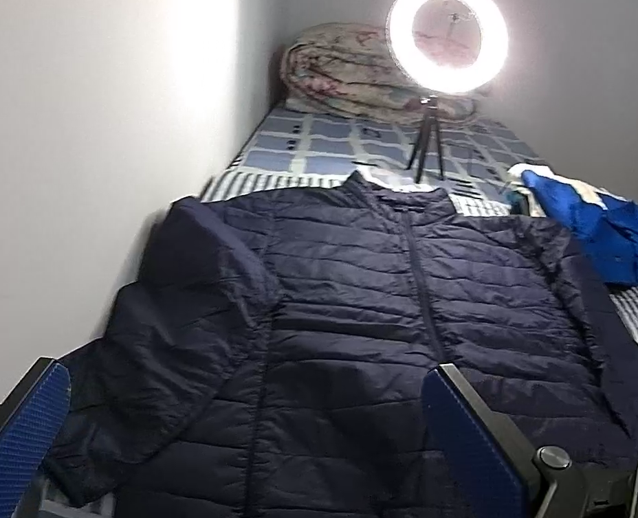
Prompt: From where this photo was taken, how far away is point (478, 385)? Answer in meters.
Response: About 0.437 meters.

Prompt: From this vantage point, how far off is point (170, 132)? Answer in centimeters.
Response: Roughly 60.2 centimeters from the viewpoint.

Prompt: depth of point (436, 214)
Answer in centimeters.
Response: Around 78.3 centimeters.

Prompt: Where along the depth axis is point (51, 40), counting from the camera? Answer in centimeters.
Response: About 27.8 centimeters from the camera.

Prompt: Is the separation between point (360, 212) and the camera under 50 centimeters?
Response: No

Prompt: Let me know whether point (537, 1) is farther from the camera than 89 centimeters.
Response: Yes

